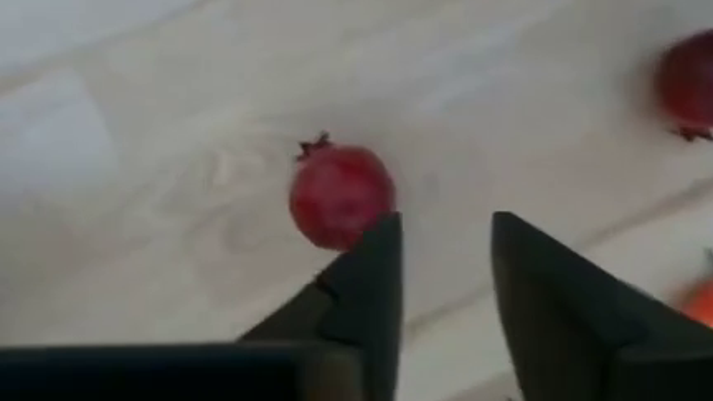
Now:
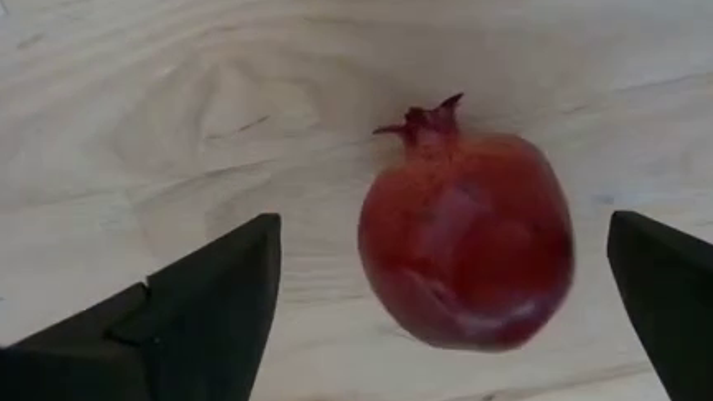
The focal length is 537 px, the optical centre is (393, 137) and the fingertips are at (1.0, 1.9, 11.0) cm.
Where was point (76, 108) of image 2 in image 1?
[149, 186]
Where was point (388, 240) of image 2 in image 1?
[300, 194]
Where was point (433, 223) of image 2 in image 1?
[317, 181]
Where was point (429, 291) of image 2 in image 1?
[314, 209]
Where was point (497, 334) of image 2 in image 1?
[350, 222]
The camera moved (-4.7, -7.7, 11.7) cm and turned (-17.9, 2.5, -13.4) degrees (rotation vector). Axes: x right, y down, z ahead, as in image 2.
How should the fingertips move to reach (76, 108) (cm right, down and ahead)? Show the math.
Same point in image 1: (149, 186)
Lens distortion: small
With the camera's turn undone = (149, 186) rotated by (17.9, -2.5, 13.4) degrees = (125, -49)
Disparity in y = -49 - 108 = -157 px
Pixels from centre = -49 - 137 = -186 px
Depth = (focal length * move down - pixels from centre * move ahead) / disparity = (537 * (-7.7) - (-186) * 11.7) / (-157) = (-4134.9 - (-2176.2)) / (-157) = -1958.7 / (-157) = 12.5 cm
Right of the camera = (x - centre x) * depth / focal length = (76 - 393) * 12.5 / 537 = -7.4 cm
Down from the camera = (y - centre y) * depth / focal length = (108 - 137) * 12.5 / 537 = -0.7 cm
From the fingertips = (right, down, depth) - fingertips = (-7.4, -0.7, 12.5) - (1.0, 1.9, 11.0) = (-8.4, -2.6, 1.5) cm
Between the fingers? no
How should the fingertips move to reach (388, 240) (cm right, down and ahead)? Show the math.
Same point in image 1: (300, 194)
Lens distortion: small
With the camera's turn undone = (300, 194) rotated by (17.9, -2.5, 13.4) degrees = (282, -1)
Disparity in y = -1 - 240 = -241 px
Pixels from centre = -1 - 137 = -138 px
Depth = (focal length * move down - pixels from centre * move ahead) / disparity = (537 * (-7.7) - (-138) * 11.7) / (-241) = (-4134.9 - (-1614.6)) / (-241) = -2520.3 / (-241) = 10.5 cm
Right of the camera = (x - centre x) * depth / focal length = (388 - 393) * 10.5 / 537 = -0.1 cm
Down from the camera = (y - centre y) * depth / focal length = (240 - 137) * 10.5 / 537 = 2.0 cm
From the fingertips = (right, down, depth) - fingertips = (-0.1, 2.0, 10.5) - (1.0, 1.9, 11.0) = (-1.1, 0.1, -0.5) cm
Between the fingers? yes
